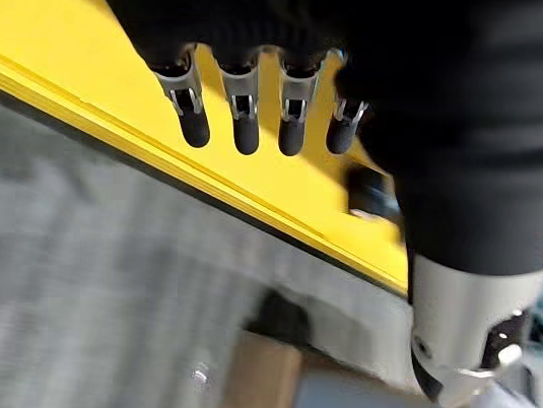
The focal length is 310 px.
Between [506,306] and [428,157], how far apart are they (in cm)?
5.3

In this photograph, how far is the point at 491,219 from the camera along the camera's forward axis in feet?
0.209

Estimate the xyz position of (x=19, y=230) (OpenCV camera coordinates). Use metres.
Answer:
(-0.379, 0.042, 0.475)

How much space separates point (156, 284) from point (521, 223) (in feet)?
1.922

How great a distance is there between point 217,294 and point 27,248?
32.6 cm

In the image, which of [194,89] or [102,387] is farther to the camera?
[102,387]

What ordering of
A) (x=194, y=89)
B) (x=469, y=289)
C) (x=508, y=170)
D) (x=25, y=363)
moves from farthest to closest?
1. (x=25, y=363)
2. (x=194, y=89)
3. (x=469, y=289)
4. (x=508, y=170)

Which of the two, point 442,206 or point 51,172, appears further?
point 51,172

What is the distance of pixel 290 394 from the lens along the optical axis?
499mm

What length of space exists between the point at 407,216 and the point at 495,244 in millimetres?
20

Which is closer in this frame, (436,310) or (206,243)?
(436,310)

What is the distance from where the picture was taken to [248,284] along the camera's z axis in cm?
69.2

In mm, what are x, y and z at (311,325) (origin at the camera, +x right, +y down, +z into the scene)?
(107, 328, 803)

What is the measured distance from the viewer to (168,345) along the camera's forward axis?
1.852 ft

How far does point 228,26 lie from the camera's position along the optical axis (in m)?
0.074

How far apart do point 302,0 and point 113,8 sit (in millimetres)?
50

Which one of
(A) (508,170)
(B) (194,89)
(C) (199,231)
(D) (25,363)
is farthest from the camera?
(C) (199,231)

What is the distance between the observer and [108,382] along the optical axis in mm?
509

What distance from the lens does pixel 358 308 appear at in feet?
3.071

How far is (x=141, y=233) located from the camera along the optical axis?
568 millimetres

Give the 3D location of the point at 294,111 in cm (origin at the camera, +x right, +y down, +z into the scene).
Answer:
(1.1, -4.4, 15.0)

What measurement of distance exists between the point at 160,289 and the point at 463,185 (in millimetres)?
587

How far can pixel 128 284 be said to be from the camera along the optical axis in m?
0.541
